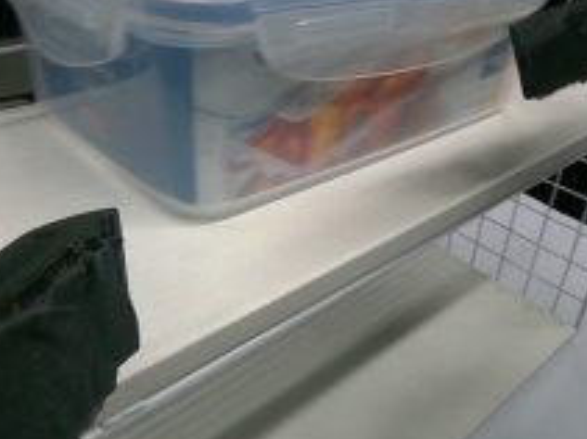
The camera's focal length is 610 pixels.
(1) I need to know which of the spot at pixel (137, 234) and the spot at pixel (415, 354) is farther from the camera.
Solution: The spot at pixel (415, 354).
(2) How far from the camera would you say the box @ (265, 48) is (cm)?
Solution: 16.8 cm.
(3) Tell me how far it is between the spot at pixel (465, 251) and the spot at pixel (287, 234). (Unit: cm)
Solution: 36.8 cm.
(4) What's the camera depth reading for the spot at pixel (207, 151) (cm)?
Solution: 18.0 cm.
